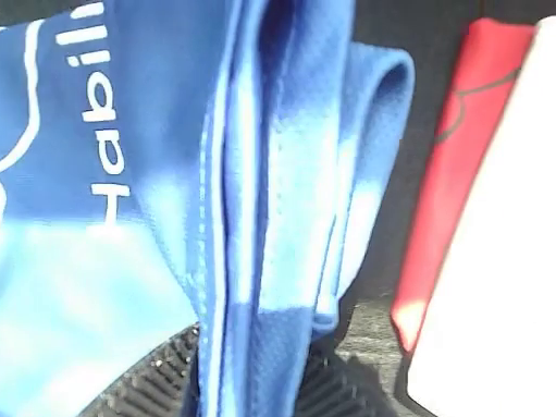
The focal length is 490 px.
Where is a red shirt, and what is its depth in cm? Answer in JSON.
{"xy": [461, 163], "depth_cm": 19.6}
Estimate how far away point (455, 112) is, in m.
0.194
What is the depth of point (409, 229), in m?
0.212
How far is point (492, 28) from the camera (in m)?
0.185
